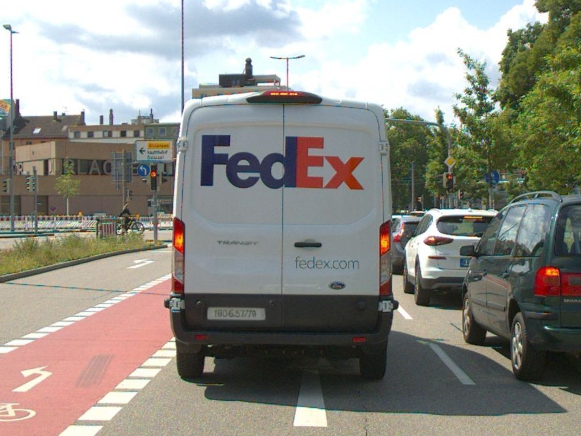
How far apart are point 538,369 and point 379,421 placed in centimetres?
250

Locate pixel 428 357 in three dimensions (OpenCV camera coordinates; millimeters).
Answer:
(1530, 1479, 11237)

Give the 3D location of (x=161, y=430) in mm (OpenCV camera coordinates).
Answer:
(-932, 1464, 7351)

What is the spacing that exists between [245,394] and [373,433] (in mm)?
1935

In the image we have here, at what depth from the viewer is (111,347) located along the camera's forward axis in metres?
12.0

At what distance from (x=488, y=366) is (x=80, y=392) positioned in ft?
14.0

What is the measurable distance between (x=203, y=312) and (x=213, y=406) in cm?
78

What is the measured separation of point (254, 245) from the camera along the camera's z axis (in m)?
8.67

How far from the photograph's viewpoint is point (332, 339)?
855cm

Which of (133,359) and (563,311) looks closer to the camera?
(563,311)

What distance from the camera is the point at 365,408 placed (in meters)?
8.26

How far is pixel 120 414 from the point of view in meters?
7.99

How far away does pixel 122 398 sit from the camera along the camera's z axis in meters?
8.61

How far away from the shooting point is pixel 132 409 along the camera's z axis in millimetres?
8167

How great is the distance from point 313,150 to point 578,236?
8.29 ft

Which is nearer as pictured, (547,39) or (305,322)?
(305,322)

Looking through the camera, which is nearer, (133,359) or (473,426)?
(473,426)

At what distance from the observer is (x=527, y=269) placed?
9047 mm

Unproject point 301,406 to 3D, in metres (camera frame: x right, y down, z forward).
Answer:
(0.09, 1.47, 8.31)

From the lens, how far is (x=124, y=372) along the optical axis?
10.0 meters

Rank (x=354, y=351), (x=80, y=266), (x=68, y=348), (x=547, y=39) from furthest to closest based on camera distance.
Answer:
(x=547, y=39) → (x=80, y=266) → (x=68, y=348) → (x=354, y=351)

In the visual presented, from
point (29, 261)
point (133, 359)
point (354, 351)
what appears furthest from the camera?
point (29, 261)

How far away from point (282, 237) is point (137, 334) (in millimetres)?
4976
